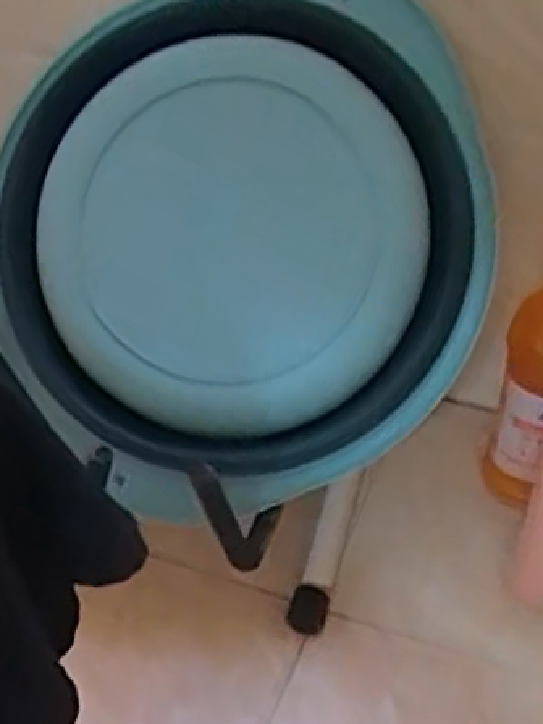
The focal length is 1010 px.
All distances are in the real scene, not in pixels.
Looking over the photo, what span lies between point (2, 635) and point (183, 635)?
0.398 m

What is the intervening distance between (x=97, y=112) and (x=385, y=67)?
8.11 inches

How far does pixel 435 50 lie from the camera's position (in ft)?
2.517

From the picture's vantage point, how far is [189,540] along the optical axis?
2.865 ft

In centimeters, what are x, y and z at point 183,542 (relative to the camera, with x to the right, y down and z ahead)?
(-7.7, 15.8, 87.1)

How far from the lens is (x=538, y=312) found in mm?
815

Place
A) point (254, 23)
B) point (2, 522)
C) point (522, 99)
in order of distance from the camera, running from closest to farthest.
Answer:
point (2, 522)
point (254, 23)
point (522, 99)

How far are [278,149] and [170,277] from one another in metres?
0.119

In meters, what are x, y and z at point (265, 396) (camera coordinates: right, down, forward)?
(-0.005, 0.026, 0.723)

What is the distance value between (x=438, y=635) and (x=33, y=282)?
1.385 feet

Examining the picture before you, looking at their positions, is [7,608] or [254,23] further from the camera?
[254,23]

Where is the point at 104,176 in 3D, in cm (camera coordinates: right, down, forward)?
(-12.3, -13.2, 75.3)

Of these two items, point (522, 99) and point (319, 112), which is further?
point (522, 99)

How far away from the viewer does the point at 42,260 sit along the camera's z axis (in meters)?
0.740

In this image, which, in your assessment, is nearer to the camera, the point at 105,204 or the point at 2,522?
the point at 2,522

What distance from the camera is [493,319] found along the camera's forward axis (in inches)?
35.33

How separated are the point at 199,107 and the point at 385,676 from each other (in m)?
0.452

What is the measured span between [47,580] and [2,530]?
0.112 ft

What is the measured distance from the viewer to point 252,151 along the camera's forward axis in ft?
2.478

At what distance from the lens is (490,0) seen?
2.610 ft

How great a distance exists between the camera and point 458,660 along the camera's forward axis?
2.591ft

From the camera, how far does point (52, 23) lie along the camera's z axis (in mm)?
928

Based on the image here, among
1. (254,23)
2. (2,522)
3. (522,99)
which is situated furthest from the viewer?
(522,99)
